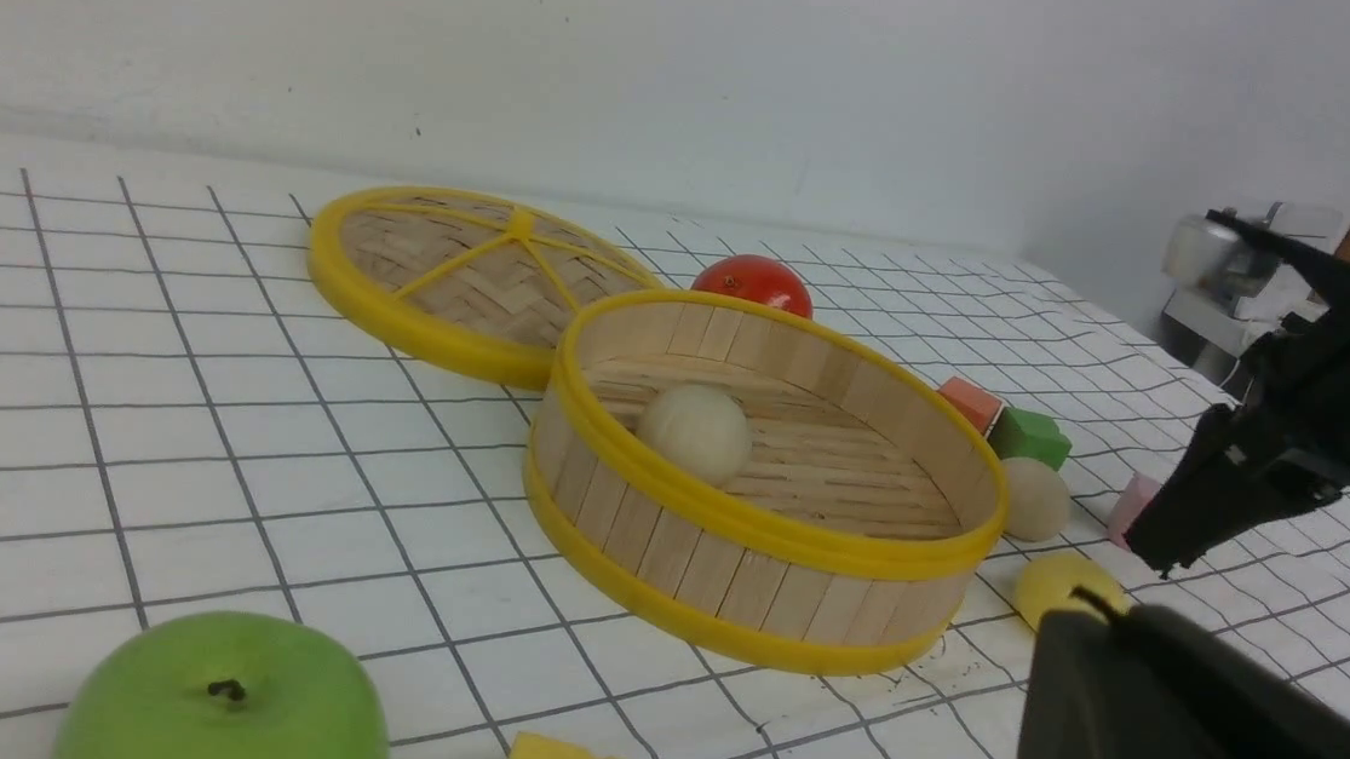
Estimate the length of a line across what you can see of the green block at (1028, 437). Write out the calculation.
Actual span ≈ 4.6 cm
Edges: (991, 428), (1070, 448)
Span in pixels = sqrt((1070 - 991)^2 + (448 - 428)^2) = 81 px
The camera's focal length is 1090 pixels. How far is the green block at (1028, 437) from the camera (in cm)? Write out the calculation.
Distance from the camera = focal length * actual span / span in pixels = 1090 * 4.6 / 81 = 61.9 cm
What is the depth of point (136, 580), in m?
0.370
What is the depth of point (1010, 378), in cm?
83.8
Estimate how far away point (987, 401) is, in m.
0.684
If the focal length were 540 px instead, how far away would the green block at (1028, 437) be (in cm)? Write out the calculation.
Distance from the camera = focal length * actual span / span in pixels = 540 * 4.6 / 81 = 30.7 cm
